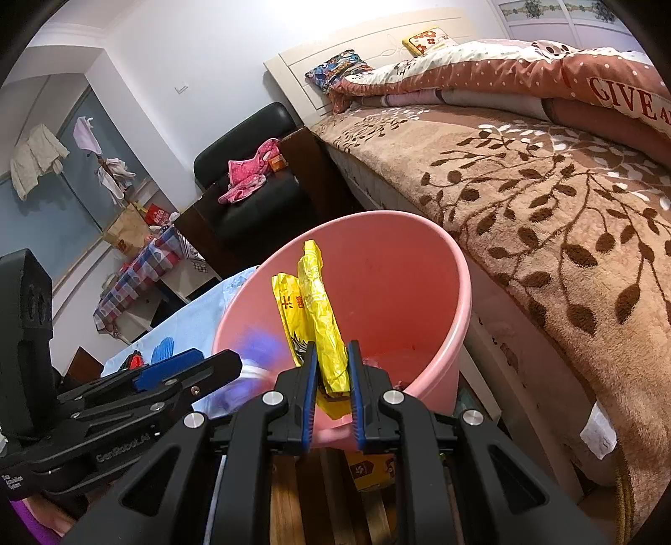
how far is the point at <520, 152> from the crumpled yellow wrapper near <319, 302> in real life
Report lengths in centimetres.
28.5 centimetres
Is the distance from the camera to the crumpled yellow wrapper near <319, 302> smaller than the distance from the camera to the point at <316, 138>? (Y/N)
Y
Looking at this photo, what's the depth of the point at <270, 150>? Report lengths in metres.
1.404 metres
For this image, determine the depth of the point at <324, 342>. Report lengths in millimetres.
109 millimetres
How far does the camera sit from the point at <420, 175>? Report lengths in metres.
0.314 metres
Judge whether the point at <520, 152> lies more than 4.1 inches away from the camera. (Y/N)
Y
